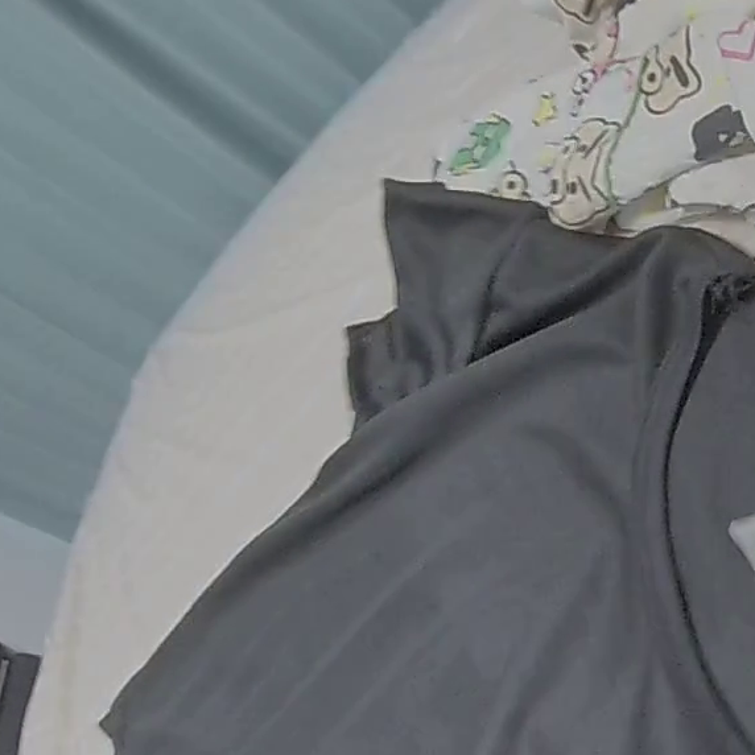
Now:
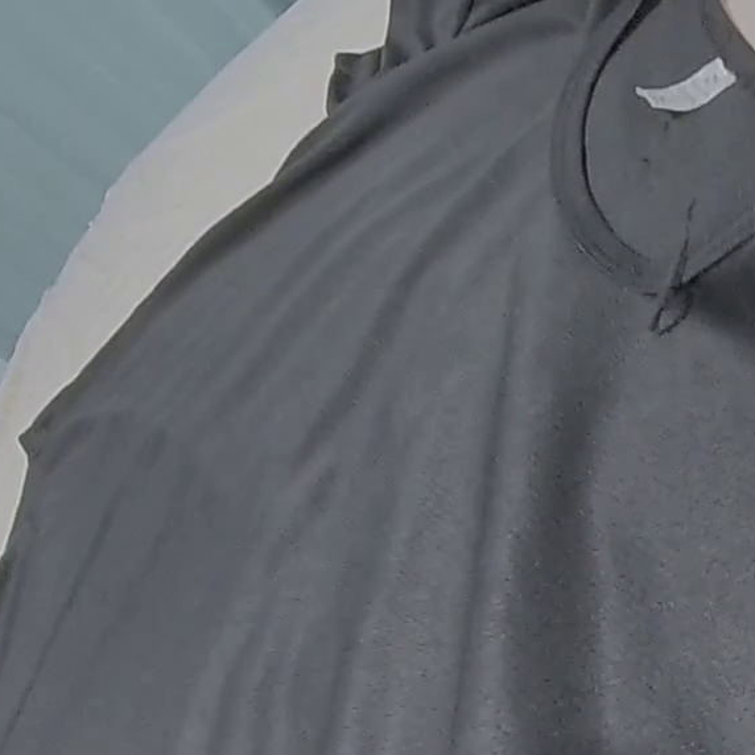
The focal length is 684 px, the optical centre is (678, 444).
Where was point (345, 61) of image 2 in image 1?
[356, 333]
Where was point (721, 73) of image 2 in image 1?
out of view
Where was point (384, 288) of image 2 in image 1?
[483, 732]
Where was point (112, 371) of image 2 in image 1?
[182, 680]
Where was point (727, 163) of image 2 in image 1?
out of view
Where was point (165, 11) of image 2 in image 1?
[161, 188]
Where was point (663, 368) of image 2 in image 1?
out of view
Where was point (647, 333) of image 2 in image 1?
out of view
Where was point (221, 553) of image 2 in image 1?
out of view
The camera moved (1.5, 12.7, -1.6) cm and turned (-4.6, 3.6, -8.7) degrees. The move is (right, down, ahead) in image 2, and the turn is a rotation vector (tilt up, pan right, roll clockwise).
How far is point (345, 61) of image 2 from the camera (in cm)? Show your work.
Match in image 1: (356, 333)
Lens distortion: too large to triangulate
Estimated depth ≈ 39.6 cm
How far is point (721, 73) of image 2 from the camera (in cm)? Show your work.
Match in image 1: out of view, so can't triangulate
Estimated depth ≈ 21.0 cm
